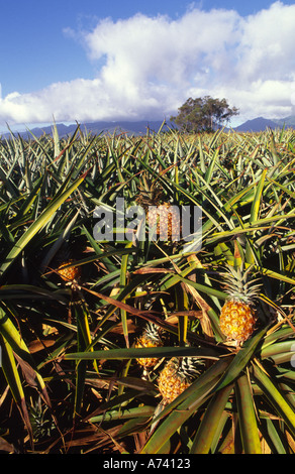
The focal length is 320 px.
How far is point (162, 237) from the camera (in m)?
1.589
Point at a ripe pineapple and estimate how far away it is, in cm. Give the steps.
Position in the image: (238, 306)
Opposite edges: (236, 345), (241, 265)
Span in the image = √((241 − 236)² + (345 − 265)²) = 80 px
Actual span ≈ 29.0 cm
Depth = focal length × actual span ÷ span in the image = 320 × 29.0 ÷ 80 = 116.0 cm
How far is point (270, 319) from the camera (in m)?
1.318
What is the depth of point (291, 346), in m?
1.118
